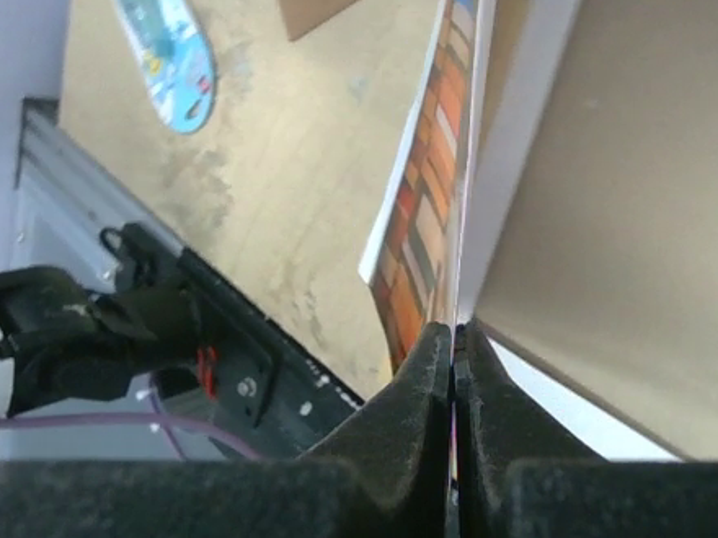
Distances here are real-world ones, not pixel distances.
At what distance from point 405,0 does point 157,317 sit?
0.28 meters

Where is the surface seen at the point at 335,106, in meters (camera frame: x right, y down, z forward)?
(-0.013, -0.098, 0.436)

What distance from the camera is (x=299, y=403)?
50.3 centimetres

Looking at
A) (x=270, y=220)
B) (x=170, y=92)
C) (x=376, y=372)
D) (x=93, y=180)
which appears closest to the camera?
(x=376, y=372)

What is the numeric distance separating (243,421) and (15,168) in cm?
38.3

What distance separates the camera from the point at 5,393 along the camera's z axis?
449 millimetres

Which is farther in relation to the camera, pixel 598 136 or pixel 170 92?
pixel 170 92

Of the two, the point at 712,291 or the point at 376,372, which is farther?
the point at 376,372

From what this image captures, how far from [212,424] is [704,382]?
1.277 feet

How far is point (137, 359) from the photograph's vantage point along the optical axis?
510mm

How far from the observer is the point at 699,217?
0.29 meters

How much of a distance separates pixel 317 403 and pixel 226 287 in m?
0.12

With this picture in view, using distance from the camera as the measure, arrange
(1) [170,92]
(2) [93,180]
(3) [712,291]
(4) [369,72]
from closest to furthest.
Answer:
(3) [712,291] → (4) [369,72] → (1) [170,92] → (2) [93,180]

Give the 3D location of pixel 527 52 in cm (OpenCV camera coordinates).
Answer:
(8.2, -10.4, 33.4)

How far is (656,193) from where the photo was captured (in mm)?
303

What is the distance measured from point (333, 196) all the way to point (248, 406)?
0.18 meters

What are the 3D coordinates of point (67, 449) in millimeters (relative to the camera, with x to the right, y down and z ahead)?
(-270, 169, 708)

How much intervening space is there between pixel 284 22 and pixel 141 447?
39.9cm

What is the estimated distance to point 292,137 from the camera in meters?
0.47

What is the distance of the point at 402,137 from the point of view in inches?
15.76

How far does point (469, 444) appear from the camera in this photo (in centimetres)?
8.4

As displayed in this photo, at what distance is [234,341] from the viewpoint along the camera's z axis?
21.00 inches

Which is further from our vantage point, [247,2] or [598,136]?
[247,2]
